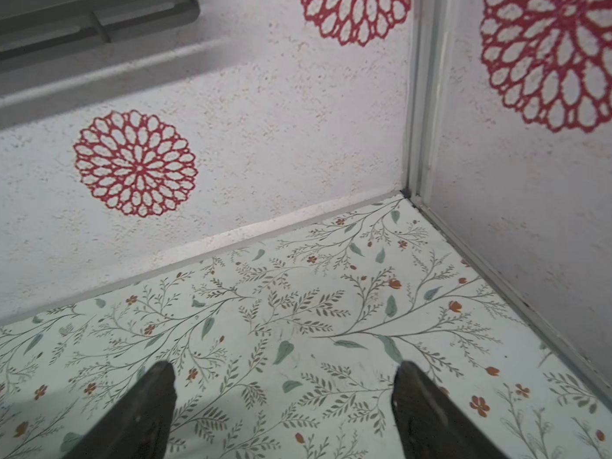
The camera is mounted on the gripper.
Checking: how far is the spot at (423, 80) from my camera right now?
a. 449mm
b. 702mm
a
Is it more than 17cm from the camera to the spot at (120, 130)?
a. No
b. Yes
b
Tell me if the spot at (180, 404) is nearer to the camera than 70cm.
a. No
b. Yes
b
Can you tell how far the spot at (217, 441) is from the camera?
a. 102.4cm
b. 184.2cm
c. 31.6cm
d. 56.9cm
c
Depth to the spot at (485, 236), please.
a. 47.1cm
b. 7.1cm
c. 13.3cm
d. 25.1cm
a
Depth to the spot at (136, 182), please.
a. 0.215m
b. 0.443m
b
